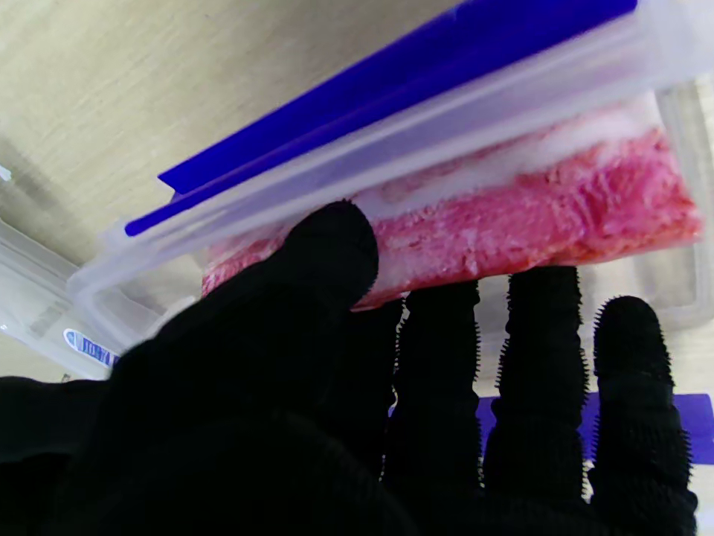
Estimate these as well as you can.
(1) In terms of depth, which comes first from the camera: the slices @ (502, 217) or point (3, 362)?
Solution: the slices @ (502, 217)
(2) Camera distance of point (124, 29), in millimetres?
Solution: 147 mm
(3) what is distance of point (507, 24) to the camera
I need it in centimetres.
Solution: 10.0 cm
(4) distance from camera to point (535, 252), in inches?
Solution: 3.8 in
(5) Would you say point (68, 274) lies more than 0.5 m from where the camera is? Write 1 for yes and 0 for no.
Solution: 0
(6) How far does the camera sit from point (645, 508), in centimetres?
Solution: 8.7 cm
